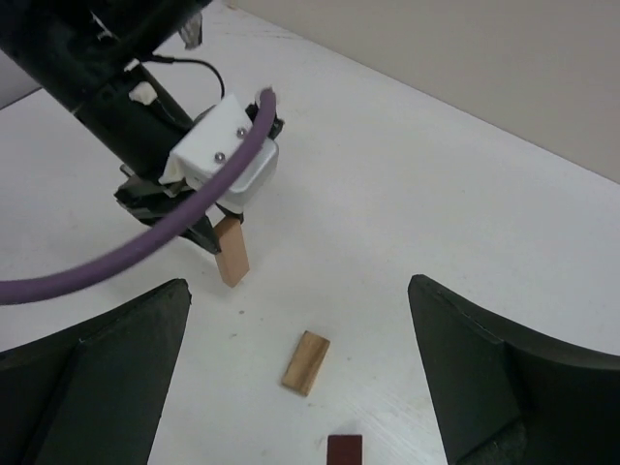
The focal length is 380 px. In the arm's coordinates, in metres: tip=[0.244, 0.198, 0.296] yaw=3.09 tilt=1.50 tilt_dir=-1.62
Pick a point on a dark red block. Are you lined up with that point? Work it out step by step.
Dark red block: pixel (343, 448)
Where the gripper would land if it went straight down: (298, 420)
Offset right in the image ~ 0.042 m
Offset up in the image ~ -0.025 m
Image right, in the arm's axes = (cos(yaw), sin(yaw)) = (cos(3.09), sin(3.09)) = (-0.999, 0.052)
Image up, in the arm's axes = (-sin(yaw), cos(yaw)) = (-0.052, -0.999)
Move = offset right * image right + offset up * image up = 0.042 * (-0.999, 0.052) + (-0.025) * (-0.052, -0.999) = (-0.041, 0.027) m
Goal = tip + move = (0.244, 0.198) + (-0.041, 0.027) = (0.203, 0.225) m
Distance to move = sqrt((-0.041)**2 + 0.027**2) = 0.049 m
Lined up (within 0.02 m)? 0.049 >= 0.02, so no
